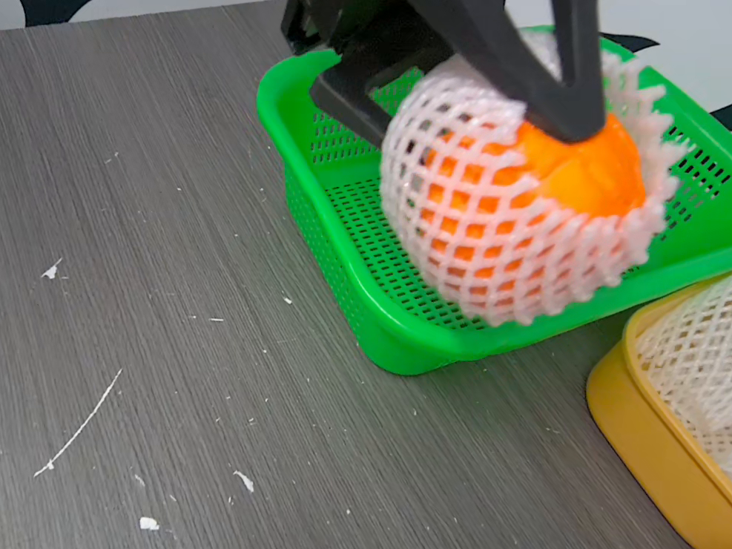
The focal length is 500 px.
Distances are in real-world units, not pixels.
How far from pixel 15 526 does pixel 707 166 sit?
0.57 m

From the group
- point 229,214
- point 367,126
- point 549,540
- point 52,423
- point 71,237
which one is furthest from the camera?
point 229,214

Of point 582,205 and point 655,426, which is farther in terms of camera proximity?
point 655,426

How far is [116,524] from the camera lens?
0.846ft

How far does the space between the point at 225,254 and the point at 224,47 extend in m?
0.29

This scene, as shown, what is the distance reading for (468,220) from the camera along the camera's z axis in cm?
16.0

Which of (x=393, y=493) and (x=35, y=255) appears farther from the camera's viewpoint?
(x=35, y=255)

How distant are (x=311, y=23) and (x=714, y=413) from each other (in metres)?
0.32

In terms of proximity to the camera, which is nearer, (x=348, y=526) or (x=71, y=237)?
(x=348, y=526)

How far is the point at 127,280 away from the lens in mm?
355

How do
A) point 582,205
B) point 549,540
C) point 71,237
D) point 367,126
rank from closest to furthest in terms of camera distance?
point 582,205, point 367,126, point 549,540, point 71,237

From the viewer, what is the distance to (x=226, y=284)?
376 millimetres

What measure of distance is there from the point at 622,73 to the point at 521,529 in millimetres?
256

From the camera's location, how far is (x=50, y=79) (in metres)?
0.47

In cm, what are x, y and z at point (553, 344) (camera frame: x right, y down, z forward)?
(14.3, 5.3, 42.2)

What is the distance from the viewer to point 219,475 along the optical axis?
0.29 m

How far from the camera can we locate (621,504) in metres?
0.35

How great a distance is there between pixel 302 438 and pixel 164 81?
384mm

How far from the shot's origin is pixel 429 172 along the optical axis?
16.9 centimetres

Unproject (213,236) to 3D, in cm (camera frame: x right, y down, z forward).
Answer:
(-12.9, -2.9, 40.1)

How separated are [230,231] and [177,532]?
0.23 metres

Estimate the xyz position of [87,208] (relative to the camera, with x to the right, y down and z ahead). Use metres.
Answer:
(-0.233, -0.051, 0.385)

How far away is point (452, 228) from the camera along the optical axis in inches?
6.58
